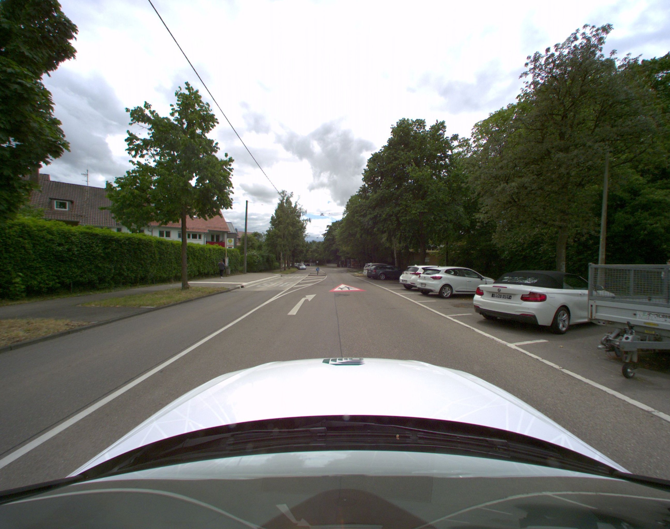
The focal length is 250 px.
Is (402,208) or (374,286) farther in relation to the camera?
(402,208)

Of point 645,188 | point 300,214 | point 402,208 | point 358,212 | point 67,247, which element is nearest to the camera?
point 67,247

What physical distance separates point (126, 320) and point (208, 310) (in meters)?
2.08

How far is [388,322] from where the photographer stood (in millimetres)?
6496

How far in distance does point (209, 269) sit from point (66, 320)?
17175 mm

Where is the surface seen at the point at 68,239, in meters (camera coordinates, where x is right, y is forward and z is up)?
(-11.30, 10.46, 0.98)

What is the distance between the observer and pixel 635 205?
12.6 metres

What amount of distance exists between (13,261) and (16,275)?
19.7 inches

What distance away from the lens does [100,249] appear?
11.7 meters

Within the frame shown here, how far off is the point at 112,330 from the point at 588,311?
9.95m

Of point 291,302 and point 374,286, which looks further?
point 374,286

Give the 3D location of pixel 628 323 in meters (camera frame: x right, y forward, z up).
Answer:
(4.51, 3.92, -0.93)

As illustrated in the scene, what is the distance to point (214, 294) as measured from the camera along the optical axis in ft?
42.0

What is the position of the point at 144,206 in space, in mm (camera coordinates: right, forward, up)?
(-8655, 11097, 2457)

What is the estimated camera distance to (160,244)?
16.1 m

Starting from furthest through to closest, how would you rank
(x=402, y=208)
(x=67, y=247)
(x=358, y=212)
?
(x=358, y=212), (x=402, y=208), (x=67, y=247)

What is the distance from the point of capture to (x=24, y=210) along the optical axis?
5794 mm

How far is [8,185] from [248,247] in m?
34.0

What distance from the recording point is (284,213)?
127 feet

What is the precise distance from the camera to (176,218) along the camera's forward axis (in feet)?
37.7

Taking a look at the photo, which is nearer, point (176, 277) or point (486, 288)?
point (486, 288)

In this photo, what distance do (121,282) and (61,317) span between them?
803cm

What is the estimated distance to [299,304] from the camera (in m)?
9.41
